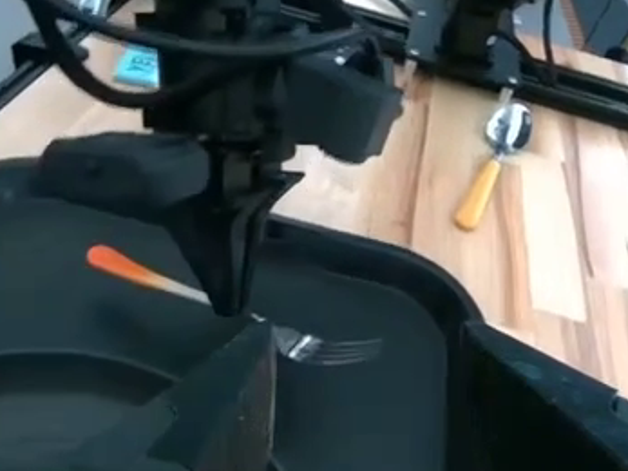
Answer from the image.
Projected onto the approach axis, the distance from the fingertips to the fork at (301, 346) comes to 0.21 meters.
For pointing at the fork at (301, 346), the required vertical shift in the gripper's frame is down.
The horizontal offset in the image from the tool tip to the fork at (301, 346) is 0.02 meters left.
